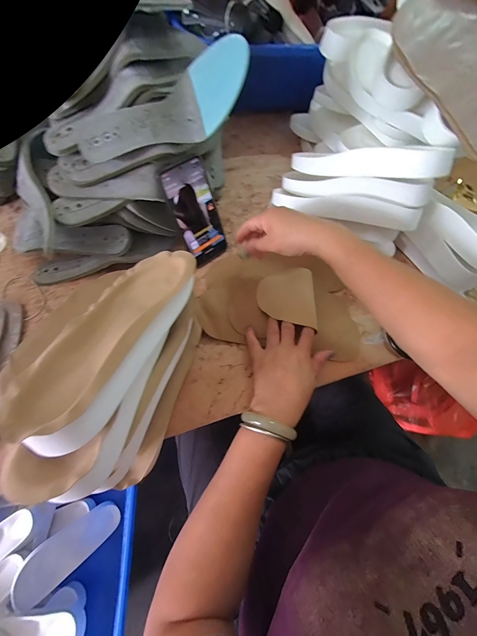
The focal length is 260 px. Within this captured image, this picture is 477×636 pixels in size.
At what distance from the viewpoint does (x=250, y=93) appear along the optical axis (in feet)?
2.16

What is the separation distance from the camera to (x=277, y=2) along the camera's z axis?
0.51m

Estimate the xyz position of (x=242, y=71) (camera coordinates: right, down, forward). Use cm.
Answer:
(0.4, -29.7, 31.8)

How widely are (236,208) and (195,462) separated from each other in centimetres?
50.4

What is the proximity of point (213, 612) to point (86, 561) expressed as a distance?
0.66 metres

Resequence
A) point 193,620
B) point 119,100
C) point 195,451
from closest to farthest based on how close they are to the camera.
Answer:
point 193,620, point 119,100, point 195,451

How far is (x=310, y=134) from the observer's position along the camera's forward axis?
0.59 meters

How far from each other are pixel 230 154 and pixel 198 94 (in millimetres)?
293

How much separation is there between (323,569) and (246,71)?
0.50 m

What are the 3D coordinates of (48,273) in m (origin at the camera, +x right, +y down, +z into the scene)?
(-0.330, -0.078, 0.459)

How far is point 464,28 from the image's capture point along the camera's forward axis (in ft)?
1.13

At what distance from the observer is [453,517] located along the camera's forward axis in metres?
0.19

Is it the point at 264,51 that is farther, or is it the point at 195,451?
the point at 264,51

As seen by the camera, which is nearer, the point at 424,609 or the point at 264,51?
the point at 424,609

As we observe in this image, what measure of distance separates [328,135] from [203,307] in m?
0.46

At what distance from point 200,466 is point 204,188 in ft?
1.55

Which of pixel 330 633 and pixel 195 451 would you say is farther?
pixel 195 451

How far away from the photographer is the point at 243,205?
0.56 metres

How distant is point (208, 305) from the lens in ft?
1.40

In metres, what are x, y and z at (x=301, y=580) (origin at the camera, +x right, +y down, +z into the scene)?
(0.046, 0.190, 0.191)

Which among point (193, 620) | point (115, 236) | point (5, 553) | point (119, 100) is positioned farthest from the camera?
point (5, 553)

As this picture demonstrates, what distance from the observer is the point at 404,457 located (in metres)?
0.46

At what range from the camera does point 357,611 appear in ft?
0.53
